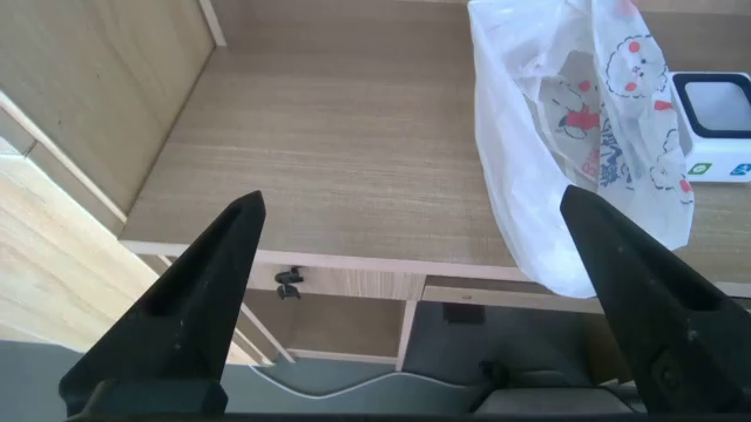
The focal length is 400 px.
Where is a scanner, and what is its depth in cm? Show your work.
Position in the image: (718, 117)
Endpoints: (711, 72), (711, 182)
Apparent span = 182 − 72 = 110 px
True span ≈ 12.5 cm
Depth = focal length × true span ÷ apparent span = 400 × 12.5 ÷ 110 = 45.5 cm
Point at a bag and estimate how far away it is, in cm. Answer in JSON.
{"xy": [575, 129], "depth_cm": 48.4}
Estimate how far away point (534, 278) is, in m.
0.34
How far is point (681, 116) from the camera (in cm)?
42.1
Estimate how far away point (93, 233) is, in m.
0.41
